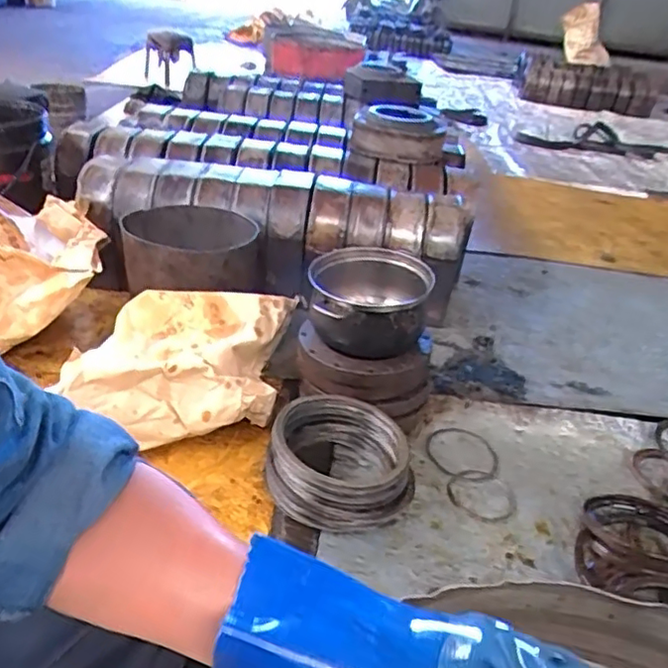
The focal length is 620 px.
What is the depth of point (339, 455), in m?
0.94
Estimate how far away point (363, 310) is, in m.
1.11
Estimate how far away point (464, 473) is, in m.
1.14
